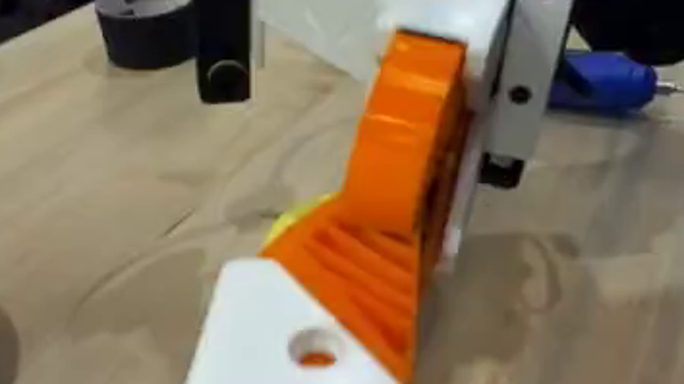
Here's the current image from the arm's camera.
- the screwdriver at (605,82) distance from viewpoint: 51.0 centimetres.
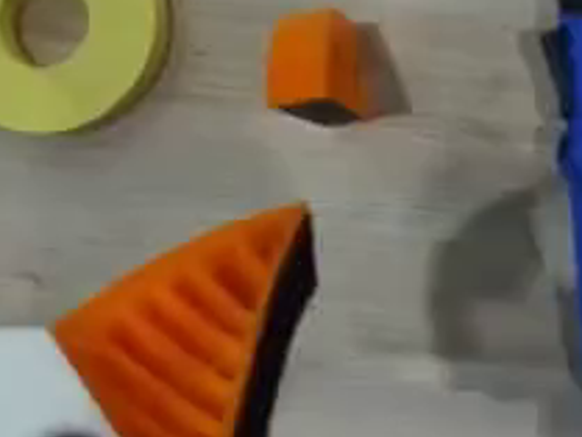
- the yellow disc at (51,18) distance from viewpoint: 44.3 centimetres.
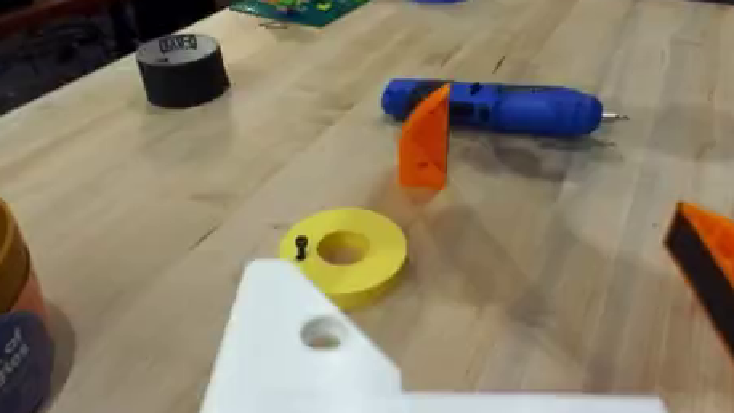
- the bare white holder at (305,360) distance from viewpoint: 12.5 centimetres.
